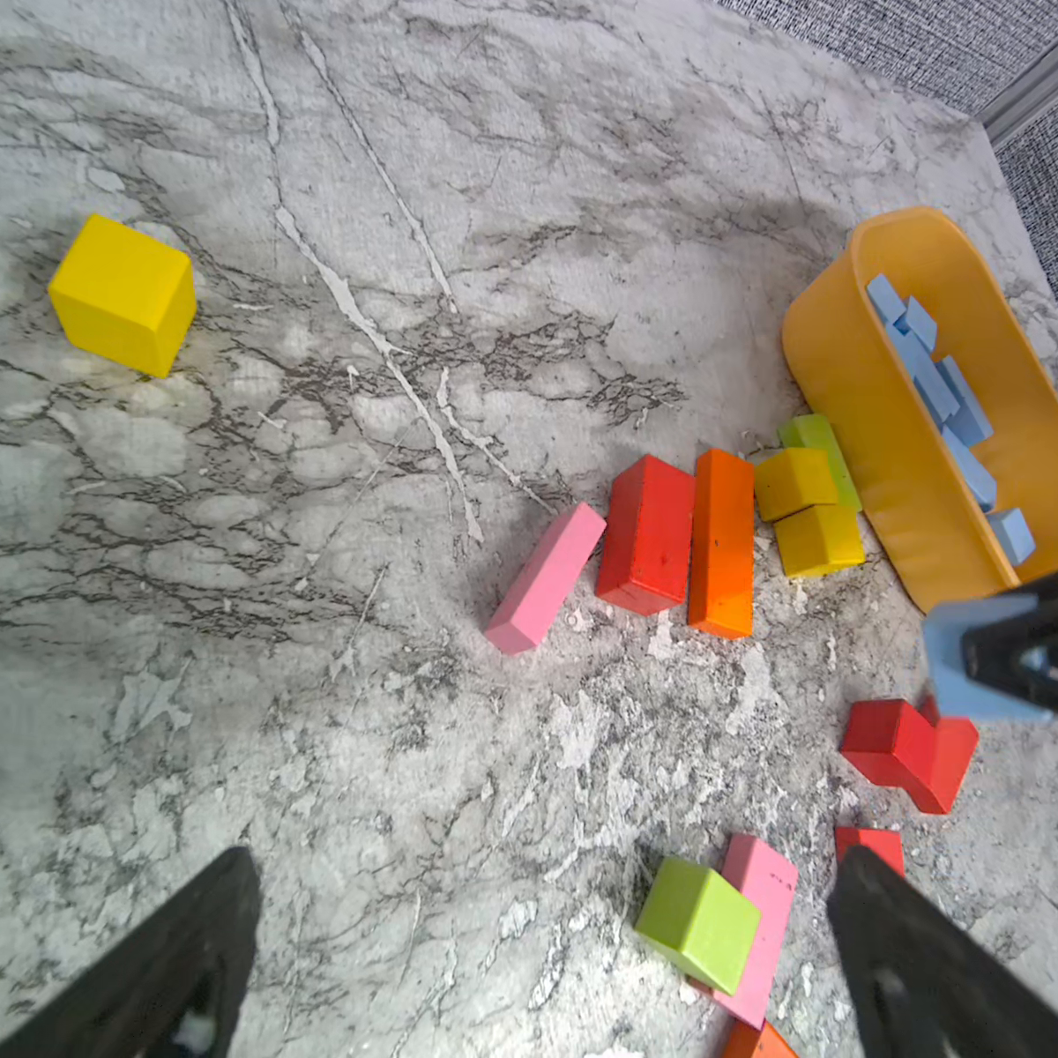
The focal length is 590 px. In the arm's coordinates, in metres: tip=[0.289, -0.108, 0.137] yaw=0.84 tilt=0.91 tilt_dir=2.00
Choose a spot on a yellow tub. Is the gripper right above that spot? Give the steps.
Yellow tub: pixel (844, 361)
Where the gripper would land: (370, 815)
Gap right in the image ≈ 0.232 m
Gap up in the image ≈ 0.212 m
Image right, in the arm's axes = (cos(yaw), sin(yaw)) = (cos(0.84), sin(0.84)) = (0.667, 0.745)
Image up, in the arm's axes = (-sin(yaw), cos(yaw)) = (-0.745, 0.667)
Move = gap right × image right + gap up × image up = 0.232 × (0.667, 0.745) + 0.212 × (-0.745, 0.667) = (-0.003, 0.314) m
Target = tip + move = (0.289, -0.108) + (-0.003, 0.314) = (0.286, 0.206) m
Length of the move = √((-0.003)² + 0.314²) = 0.314 m
Lined up (within 0.02 m)? 0.314 ≥ 0.02, so no
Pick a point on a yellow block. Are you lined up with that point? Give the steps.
Yellow block: pixel (820, 545)
Where the gripper would land: (370, 815)
Gap right in the image ≈ 0.207 m
Gap up in the image ≈ 0.112 m
Image right, in the arm's axes = (cos(yaw), sin(yaw)) = (cos(0.84), sin(0.84)) = (0.667, 0.745)
Image up, in the arm's axes = (-sin(yaw), cos(yaw)) = (-0.745, 0.667)
Move = gap right × image right + gap up × image up = 0.207 × (0.667, 0.745) + 0.112 × (-0.745, 0.667) = (0.055, 0.229) m
Target = tip + move = (0.289, -0.108) + (0.055, 0.229) = (0.344, 0.121) m
Length of the move = √(0.055² + 0.229²) = 0.236 m
Lined up (within 0.02 m)? 0.236 ≥ 0.02, so no
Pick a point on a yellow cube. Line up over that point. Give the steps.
Yellow cube: pixel (121, 288)
Where the gripper would land: (370, 815)
Gap right in the image ≈ -0.095 m
Gap up in the image ≈ 0.145 m
Image right, in the arm's axes = (cos(yaw), sin(yaw)) = (cos(0.84), sin(0.84)) = (0.667, 0.745)
Image up, in the arm's axes = (-sin(yaw), cos(yaw)) = (-0.745, 0.667)
Move = gap right × image right + gap up × image up = -0.095 × (0.667, 0.745) + 0.145 × (-0.745, 0.667) = (-0.171, 0.026) m
Target = tip + move = (0.289, -0.108) + (-0.171, 0.026) = (0.118, -0.082) m
Length of the move = √((-0.171)² + 0.026²) = 0.173 m
Lined up before moving (within 0.02 m)? 0.173 ≥ 0.02, so no
